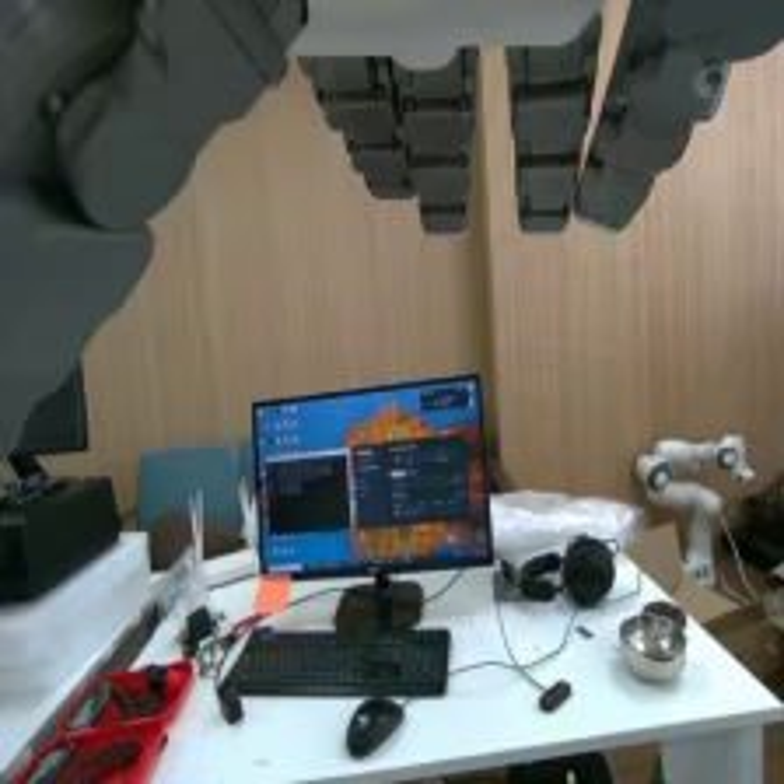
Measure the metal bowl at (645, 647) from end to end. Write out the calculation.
Physical span ≈ 10.7 cm
Opposite edges: (621, 647), (684, 647)
Span in pixels = 684 − 621 = 63 px
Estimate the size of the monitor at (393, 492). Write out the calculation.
Physical span ≈ 52.8 cm
Opposite edges: (260, 502), (484, 486)
Span in pixels = √((484 − 260)² + (502 − 486)²) = 225 px
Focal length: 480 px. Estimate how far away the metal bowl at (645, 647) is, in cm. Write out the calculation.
Distance from the camera = focal length × physical span / span in pixels = 480 × 10.7 / 63 = 81.5 cm
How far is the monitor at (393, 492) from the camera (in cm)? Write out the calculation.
Distance from the camera = focal length × physical span / span in pixels = 480 × 52.8 / 225 = 112.6 cm
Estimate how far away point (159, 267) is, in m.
2.75
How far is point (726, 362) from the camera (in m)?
2.76
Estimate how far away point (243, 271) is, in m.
2.78
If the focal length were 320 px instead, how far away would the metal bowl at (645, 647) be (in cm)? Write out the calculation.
Distance from the camera = focal length × physical span / span in pixels = 320 × 10.7 / 63 = 54.3 cm
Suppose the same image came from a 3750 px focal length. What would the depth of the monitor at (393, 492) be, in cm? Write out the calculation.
Distance from the camera = focal length × physical span / span in pixels = 3750 × 52.8 / 225 = 880.0 cm
